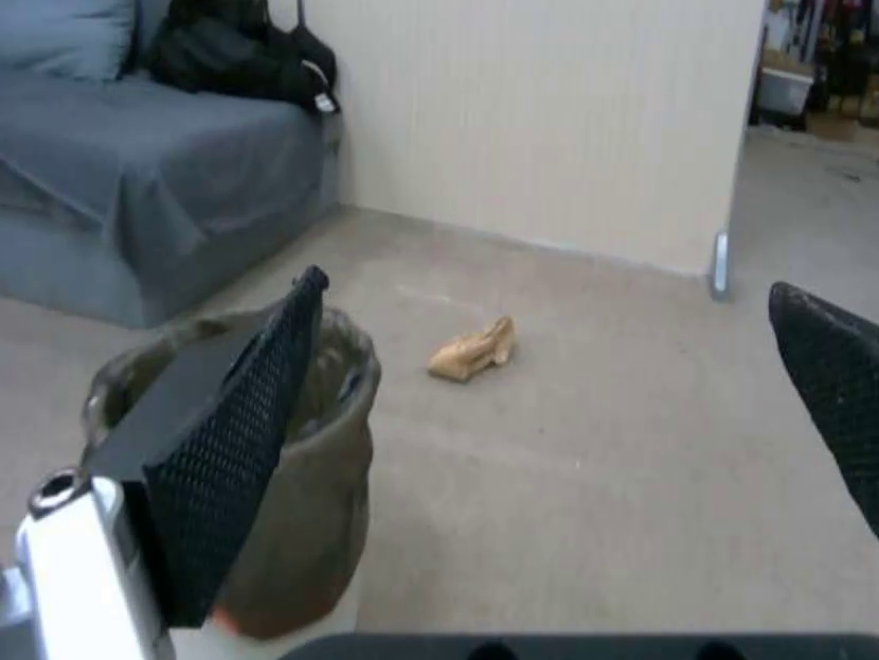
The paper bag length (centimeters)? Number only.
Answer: 19.4
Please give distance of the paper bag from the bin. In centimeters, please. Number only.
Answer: 58.4
